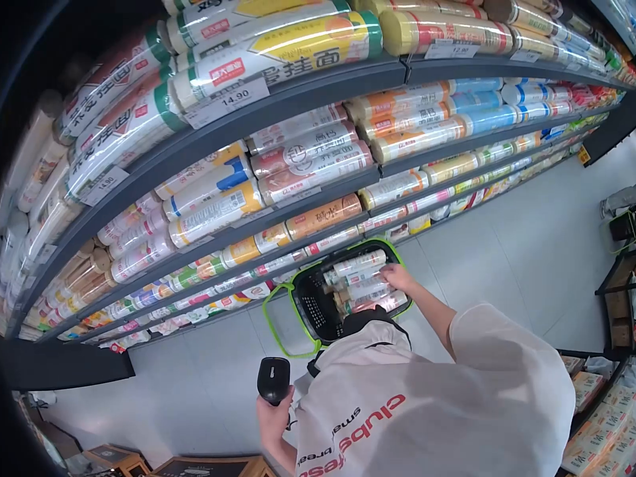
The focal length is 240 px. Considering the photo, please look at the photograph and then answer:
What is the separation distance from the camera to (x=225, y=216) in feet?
1.595

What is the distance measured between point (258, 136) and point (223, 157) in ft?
0.320

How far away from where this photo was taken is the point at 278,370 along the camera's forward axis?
435 millimetres

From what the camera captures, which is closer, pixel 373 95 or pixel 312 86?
pixel 312 86

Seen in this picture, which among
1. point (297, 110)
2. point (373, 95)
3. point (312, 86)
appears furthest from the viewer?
point (373, 95)

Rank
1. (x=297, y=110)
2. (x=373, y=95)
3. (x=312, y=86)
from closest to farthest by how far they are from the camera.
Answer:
(x=312, y=86), (x=297, y=110), (x=373, y=95)

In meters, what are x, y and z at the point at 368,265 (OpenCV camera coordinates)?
(0.239, 0.127, 1.132)

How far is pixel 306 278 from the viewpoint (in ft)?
3.856

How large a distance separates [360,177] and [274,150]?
0.671 feet

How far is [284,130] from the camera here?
522mm

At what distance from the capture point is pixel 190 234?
1.595 ft

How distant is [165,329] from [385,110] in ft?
5.718

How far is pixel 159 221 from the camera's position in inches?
20.10

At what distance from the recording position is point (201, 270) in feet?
2.575

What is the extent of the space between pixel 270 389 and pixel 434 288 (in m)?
1.370

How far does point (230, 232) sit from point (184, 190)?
0.504 ft

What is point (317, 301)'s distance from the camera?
4.579ft

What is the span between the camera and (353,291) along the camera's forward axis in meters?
1.097

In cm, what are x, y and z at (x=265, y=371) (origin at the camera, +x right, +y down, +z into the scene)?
(-11.1, 26.4, 42.7)

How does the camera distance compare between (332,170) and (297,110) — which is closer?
(297,110)

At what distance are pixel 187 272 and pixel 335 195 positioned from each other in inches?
23.26

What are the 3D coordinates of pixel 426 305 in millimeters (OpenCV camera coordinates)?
(263, 166, 538)

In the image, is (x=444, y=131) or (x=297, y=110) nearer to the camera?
(x=297, y=110)
